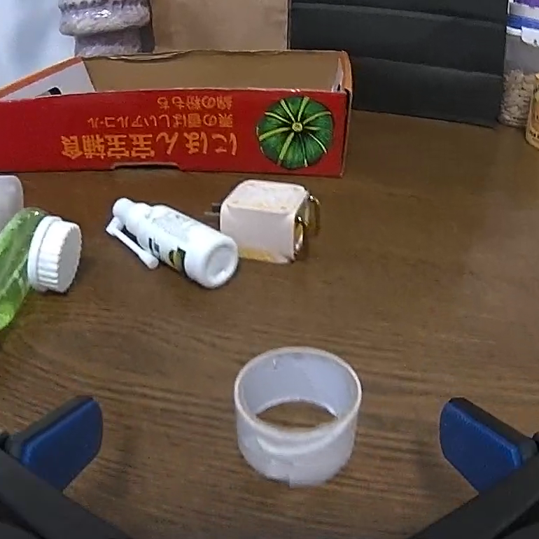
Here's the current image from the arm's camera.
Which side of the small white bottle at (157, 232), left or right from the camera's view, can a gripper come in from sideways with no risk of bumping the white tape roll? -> left
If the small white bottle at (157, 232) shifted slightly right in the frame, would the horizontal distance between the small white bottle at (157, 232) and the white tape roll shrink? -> yes
